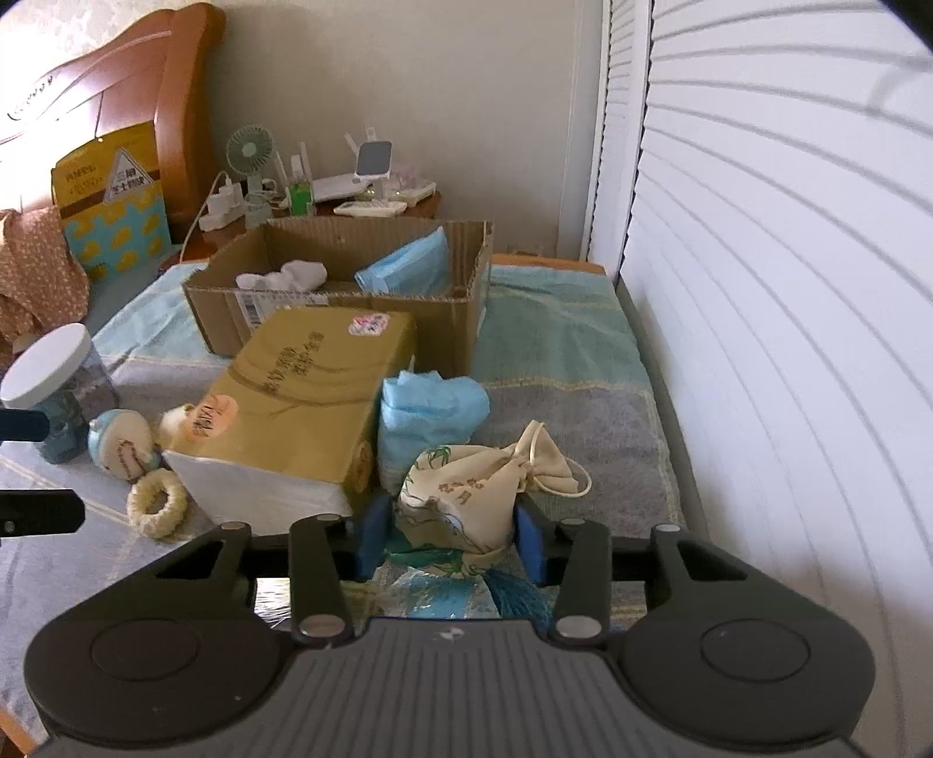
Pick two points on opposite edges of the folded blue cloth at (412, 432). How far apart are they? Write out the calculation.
Real span ≈ 4.5 cm
Edges: (378, 431), (472, 435)
Span in pixels = sqrt((472 - 378)^2 + (435 - 431)^2) = 94 px
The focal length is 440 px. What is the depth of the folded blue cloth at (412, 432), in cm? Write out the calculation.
Distance from the camera = focal length * real span / span in pixels = 440 * 4.5 / 94 = 21.1 cm
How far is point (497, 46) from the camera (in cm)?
67.2
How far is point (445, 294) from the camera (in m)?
0.35
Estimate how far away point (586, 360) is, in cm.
30.4
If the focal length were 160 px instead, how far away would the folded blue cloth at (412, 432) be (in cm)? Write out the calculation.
Distance from the camera = focal length * real span / span in pixels = 160 * 4.5 / 94 = 7.7 cm
